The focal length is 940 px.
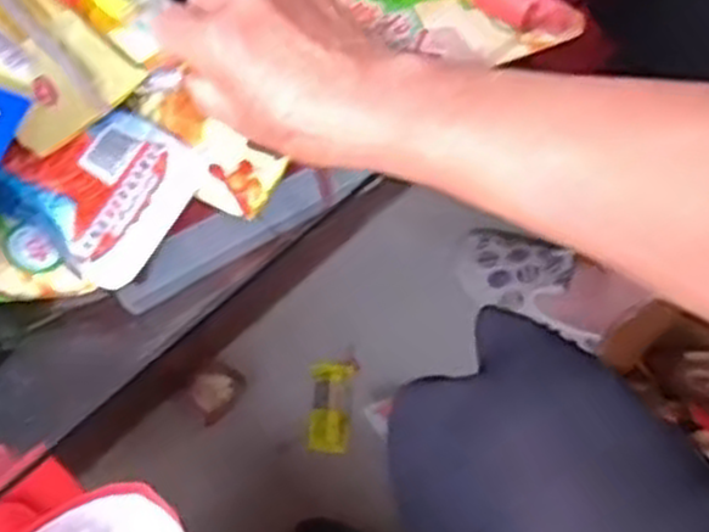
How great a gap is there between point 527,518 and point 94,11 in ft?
1.125

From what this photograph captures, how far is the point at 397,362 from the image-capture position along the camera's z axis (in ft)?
3.291

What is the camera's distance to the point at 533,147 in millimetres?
368

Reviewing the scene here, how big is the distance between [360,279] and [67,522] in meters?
0.608

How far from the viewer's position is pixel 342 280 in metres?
1.003

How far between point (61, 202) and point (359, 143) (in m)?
0.143

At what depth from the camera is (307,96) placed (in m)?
0.426

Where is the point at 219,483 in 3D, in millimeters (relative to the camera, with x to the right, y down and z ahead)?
(-134, 215, 910)

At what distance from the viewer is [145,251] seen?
0.450 meters

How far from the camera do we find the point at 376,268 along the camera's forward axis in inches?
39.60

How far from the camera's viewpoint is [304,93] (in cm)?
42.7

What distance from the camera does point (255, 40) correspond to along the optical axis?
432 mm

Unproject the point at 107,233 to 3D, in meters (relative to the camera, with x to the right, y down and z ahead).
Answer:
(-0.119, -0.016, 0.440)

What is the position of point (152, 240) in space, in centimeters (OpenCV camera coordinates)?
(-10.0, -1.3, 45.4)

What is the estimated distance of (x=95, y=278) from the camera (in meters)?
0.432
